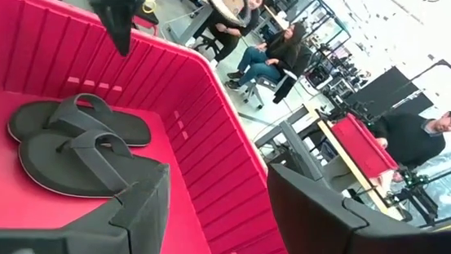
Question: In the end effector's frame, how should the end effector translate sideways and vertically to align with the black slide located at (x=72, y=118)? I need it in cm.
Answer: left by 22.6 cm, then down by 9.2 cm

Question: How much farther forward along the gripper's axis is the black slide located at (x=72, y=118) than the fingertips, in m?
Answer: about 0.352 m

